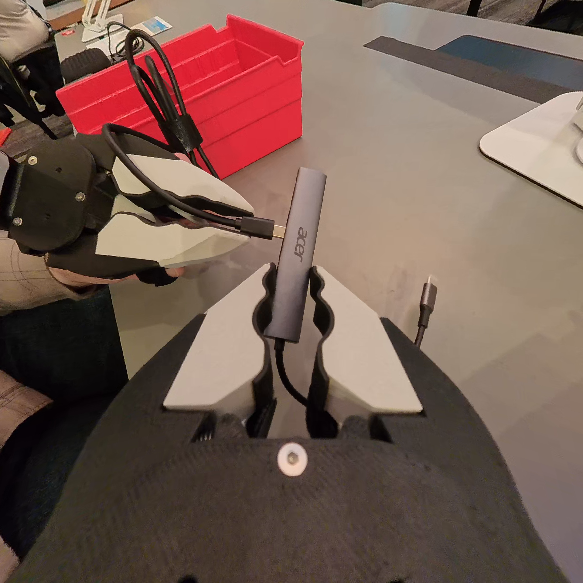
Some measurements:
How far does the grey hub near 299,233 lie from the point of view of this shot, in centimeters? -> About 15.5 centimeters.
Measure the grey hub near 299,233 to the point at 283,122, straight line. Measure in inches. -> 10.3 inches
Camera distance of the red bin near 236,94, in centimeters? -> I'd say 27.7 centimeters.
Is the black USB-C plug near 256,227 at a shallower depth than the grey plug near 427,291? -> Yes.
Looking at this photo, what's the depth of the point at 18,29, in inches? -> The depth is 51.4 inches.
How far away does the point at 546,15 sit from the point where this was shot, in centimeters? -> About 154.3 centimeters.
